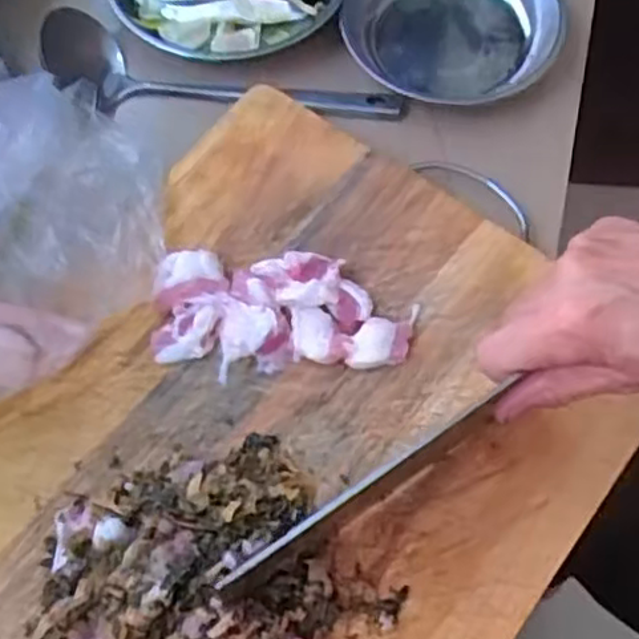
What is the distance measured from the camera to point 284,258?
1.488ft

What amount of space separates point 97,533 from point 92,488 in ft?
0.119

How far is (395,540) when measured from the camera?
0.407 m

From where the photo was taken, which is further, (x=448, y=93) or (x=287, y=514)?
(x=448, y=93)

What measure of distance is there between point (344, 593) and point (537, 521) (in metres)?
0.103

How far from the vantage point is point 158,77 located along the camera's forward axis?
1.742 feet

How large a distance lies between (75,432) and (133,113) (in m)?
0.224

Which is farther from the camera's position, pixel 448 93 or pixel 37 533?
pixel 448 93

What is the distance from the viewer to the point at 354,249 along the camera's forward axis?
46.8cm

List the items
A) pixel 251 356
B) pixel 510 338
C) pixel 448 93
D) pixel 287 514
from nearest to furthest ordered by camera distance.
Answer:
pixel 510 338 → pixel 287 514 → pixel 251 356 → pixel 448 93

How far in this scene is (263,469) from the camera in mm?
410

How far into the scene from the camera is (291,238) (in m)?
0.474

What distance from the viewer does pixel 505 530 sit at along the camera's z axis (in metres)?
0.410

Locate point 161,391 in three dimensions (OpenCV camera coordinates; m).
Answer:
(-0.086, 0.039, 0.437)

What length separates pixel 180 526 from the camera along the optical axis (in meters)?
0.389

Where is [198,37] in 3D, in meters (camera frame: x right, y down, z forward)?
(-0.083, -0.192, 0.544)

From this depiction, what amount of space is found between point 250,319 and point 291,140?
0.407 feet

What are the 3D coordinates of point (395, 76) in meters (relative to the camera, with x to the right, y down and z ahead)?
(0.050, -0.161, 0.536)

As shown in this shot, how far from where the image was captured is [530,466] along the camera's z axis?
1.384 feet

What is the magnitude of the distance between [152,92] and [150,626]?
1.103 feet

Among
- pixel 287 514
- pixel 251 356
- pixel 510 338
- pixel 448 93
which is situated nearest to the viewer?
pixel 510 338

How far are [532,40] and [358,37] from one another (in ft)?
0.373

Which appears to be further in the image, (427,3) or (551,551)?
(427,3)
